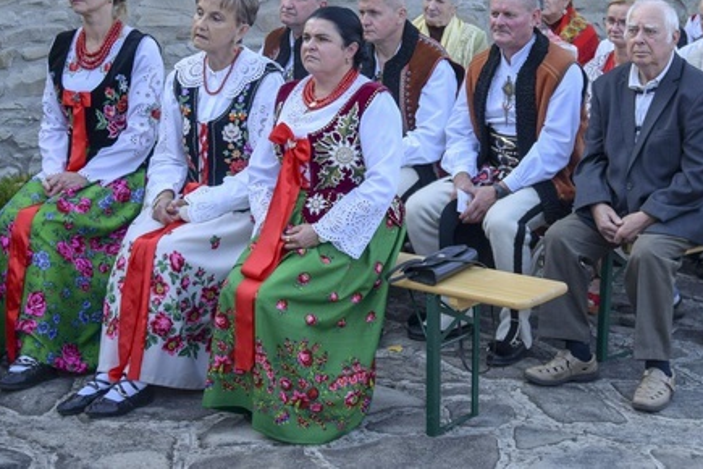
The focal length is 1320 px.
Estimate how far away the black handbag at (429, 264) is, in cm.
507.0
